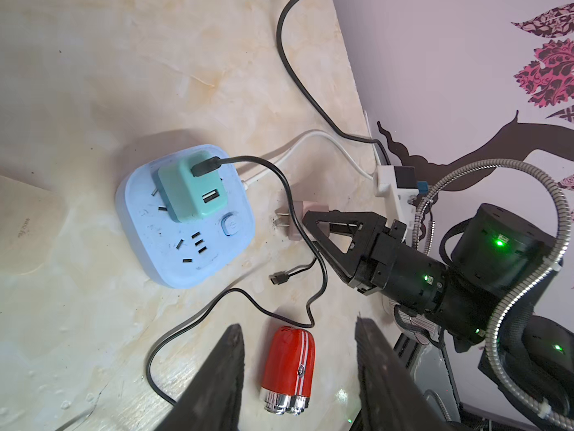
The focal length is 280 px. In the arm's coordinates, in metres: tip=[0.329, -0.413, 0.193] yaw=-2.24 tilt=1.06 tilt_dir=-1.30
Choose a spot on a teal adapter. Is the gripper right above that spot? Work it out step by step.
Teal adapter: at (189, 190)
Where the gripper would land: (129, 308)
Offset right in the picture ≈ 0.000 m
Offset up in the picture ≈ 0.070 m
Picture right, in the arm's axes = (cos(yaw), sin(yaw)) = (cos(-2.24), sin(-2.24)) = (-0.620, -0.784)
Picture up, in the arm's axes = (-sin(yaw), cos(yaw)) = (0.784, -0.620)
Move = offset right × picture right + offset up × picture up = 0.000 × (-0.620, -0.784) + 0.070 × (0.784, -0.620) = (0.055, -0.043) m
Goal = tip + move = (0.329, -0.413) + (0.055, -0.043) = (0.384, -0.456) m
Length of the move = √(0.055² + (-0.043)²) = 0.070 m
Lined up (within 0.02 m)? 0.070 ≥ 0.02, so no
